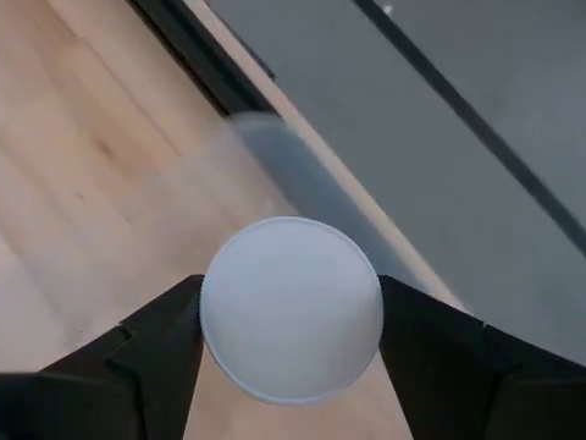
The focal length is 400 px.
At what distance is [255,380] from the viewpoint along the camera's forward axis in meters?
0.09

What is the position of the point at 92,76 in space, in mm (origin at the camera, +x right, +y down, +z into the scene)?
(-115, -82, 216)

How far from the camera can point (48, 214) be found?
0.626 feet

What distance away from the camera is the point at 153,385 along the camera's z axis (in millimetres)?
64

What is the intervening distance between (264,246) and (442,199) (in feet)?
3.21

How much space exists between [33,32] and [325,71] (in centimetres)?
91.9

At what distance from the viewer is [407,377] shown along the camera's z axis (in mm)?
89

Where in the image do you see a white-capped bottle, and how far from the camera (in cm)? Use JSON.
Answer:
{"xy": [291, 309], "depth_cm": 9.6}

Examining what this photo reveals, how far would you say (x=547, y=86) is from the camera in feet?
3.90

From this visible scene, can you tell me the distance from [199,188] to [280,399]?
0.14 metres

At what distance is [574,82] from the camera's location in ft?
3.98

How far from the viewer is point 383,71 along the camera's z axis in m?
1.12

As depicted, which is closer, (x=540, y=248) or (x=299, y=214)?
(x=299, y=214)

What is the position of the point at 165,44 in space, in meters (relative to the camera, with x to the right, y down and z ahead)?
(-0.077, -0.106, 0.233)

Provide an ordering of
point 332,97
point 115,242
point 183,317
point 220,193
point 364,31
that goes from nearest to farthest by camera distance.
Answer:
point 183,317 → point 115,242 → point 220,193 → point 332,97 → point 364,31

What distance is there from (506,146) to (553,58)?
13.74 inches

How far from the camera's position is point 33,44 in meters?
0.21

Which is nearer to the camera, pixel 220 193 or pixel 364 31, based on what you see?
pixel 220 193
